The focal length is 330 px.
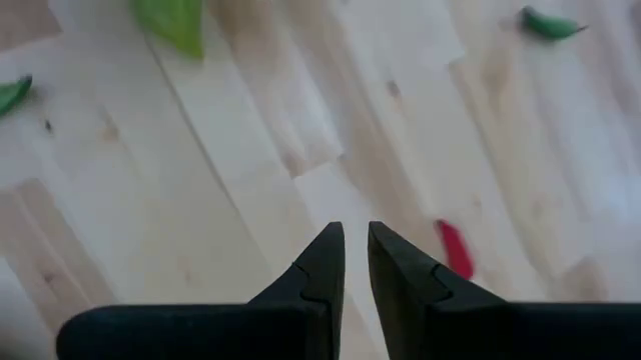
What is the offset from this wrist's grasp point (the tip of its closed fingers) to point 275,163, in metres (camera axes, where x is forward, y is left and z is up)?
(0.120, 0.045, 0.032)

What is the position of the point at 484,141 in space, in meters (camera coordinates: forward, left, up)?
(0.268, -0.132, 0.034)

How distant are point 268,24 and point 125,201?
0.505 ft

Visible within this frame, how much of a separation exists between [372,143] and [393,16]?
0.329 ft

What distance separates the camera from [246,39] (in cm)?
22.4

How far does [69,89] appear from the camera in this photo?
0.199 metres

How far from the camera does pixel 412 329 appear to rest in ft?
0.216

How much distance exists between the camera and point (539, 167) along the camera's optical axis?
0.280 metres

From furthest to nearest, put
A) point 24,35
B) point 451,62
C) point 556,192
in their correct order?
point 556,192
point 451,62
point 24,35

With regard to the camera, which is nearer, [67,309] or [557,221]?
[67,309]

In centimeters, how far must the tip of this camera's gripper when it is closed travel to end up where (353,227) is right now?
13.5

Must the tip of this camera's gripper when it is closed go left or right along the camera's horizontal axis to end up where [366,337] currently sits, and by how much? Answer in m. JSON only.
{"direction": "right", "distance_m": 0.021}

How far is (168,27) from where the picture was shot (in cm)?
20.1

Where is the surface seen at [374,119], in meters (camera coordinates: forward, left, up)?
(0.246, -0.037, 0.048)

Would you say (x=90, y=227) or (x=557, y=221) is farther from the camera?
(x=557, y=221)

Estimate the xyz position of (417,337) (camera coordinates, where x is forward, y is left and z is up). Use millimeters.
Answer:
(63, -18, -30)

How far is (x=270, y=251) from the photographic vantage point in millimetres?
229

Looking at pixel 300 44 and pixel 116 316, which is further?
pixel 300 44

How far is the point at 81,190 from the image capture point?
0.661 feet

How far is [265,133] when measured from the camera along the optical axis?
0.746 feet

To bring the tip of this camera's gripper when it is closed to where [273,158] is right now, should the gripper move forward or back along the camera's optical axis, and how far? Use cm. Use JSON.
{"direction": "forward", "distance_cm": 12.0}

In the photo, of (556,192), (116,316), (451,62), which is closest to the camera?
(116,316)

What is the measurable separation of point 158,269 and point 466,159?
0.243 m

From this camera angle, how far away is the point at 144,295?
21.0 cm

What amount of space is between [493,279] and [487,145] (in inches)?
4.44

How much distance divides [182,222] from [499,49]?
0.284 meters

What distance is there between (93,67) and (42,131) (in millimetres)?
50
